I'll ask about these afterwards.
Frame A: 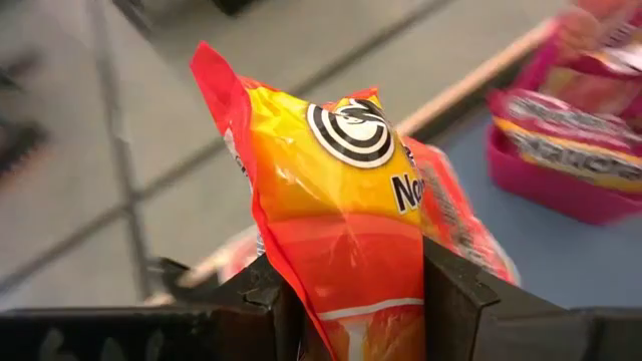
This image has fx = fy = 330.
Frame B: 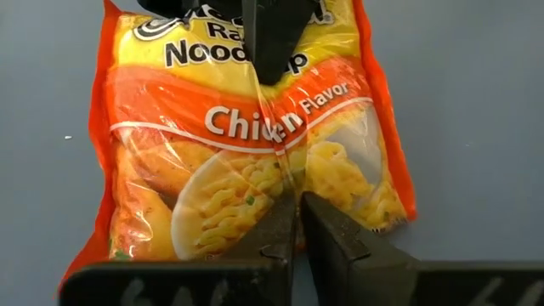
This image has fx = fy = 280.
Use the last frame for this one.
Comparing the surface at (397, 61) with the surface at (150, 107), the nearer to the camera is the surface at (150, 107).
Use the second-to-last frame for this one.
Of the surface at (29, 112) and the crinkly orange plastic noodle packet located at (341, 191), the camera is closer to the crinkly orange plastic noodle packet located at (341, 191).
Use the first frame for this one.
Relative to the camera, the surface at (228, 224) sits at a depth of one hundred forty-three centimetres.
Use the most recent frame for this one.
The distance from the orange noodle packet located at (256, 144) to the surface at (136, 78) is five centimetres.
